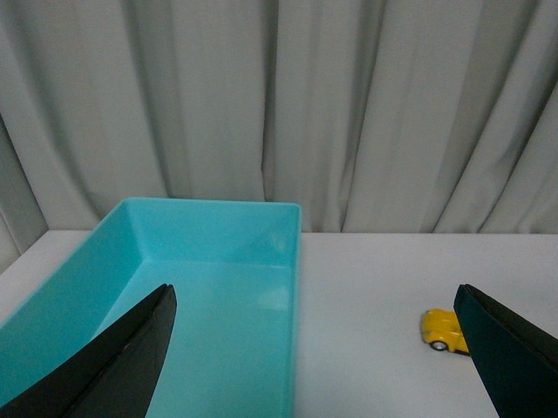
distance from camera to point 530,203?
52.9 cm

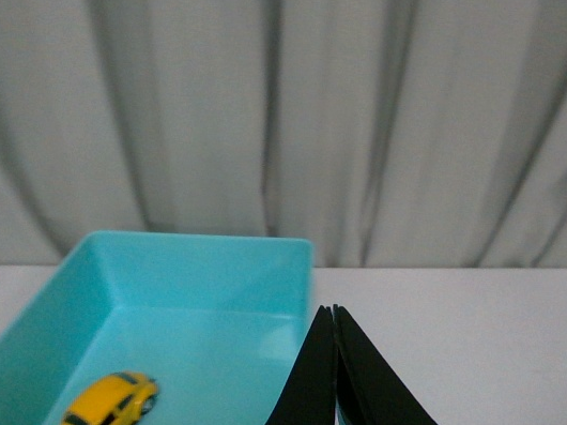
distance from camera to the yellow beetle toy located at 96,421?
32.6 cm

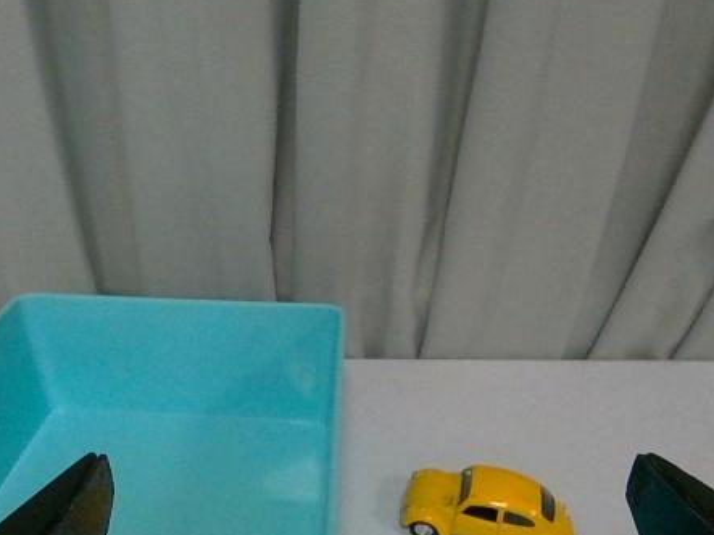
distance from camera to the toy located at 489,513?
38.1 cm

